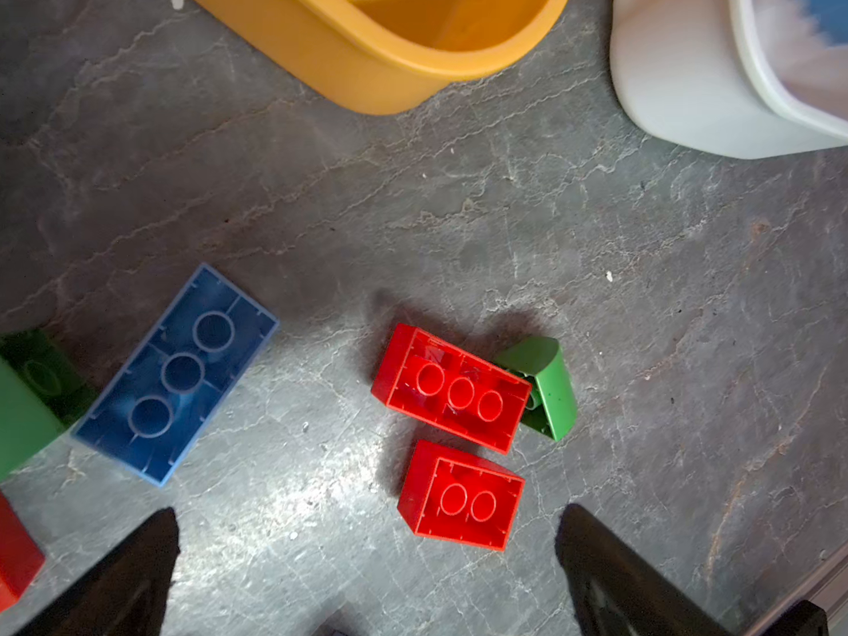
Q1. If a conveyor moved the blue brick located at (145,421) sideways until it reached the gripper, would it carry the blue brick located at (145,421) right or left in the camera image?
A1. right

Q2. Sweeping a sheet leftward across the whole view, which ends up covered first: the green lego located at (534,357) or the blue brick located at (145,421)?
A2. the green lego

